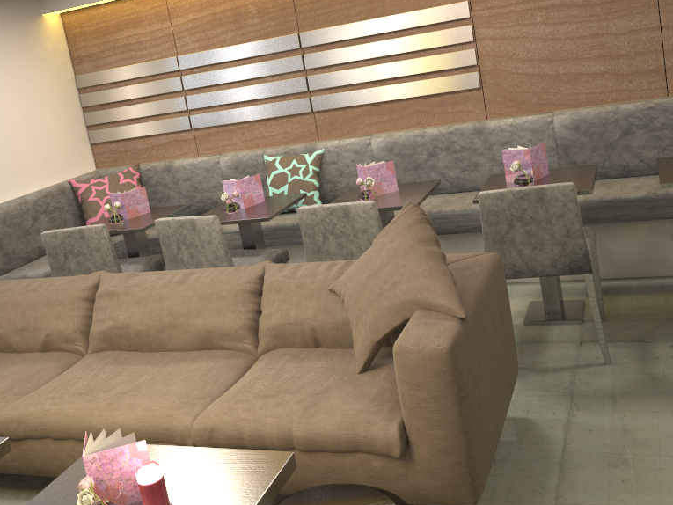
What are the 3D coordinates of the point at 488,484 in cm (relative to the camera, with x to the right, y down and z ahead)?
(48, 73, 259)

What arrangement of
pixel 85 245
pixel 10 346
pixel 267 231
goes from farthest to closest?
pixel 267 231 → pixel 85 245 → pixel 10 346

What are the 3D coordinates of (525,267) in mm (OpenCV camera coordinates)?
(764, 59, 3201)

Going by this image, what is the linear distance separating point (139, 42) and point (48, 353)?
264 cm

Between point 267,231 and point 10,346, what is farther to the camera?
point 267,231

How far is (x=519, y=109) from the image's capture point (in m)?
4.45

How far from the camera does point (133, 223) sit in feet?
14.3

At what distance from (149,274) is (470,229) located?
1742 millimetres

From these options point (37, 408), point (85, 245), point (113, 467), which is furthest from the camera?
point (85, 245)

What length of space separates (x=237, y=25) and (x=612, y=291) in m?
2.75

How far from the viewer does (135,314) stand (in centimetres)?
306

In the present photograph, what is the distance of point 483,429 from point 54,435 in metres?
1.46

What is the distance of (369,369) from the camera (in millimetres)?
2576

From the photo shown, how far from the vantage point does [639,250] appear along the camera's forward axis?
4023 millimetres

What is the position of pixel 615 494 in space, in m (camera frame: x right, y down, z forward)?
(0.83, 0.71, 2.43)

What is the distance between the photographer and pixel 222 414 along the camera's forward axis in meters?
2.49

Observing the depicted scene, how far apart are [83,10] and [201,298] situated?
3.17 m

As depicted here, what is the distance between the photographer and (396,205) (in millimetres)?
3649

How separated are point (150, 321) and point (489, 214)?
4.61ft

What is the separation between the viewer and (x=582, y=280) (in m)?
4.16

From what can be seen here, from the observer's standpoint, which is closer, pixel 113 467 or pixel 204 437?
pixel 113 467

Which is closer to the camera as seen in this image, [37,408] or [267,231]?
[37,408]

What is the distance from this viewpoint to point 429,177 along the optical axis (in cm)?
457
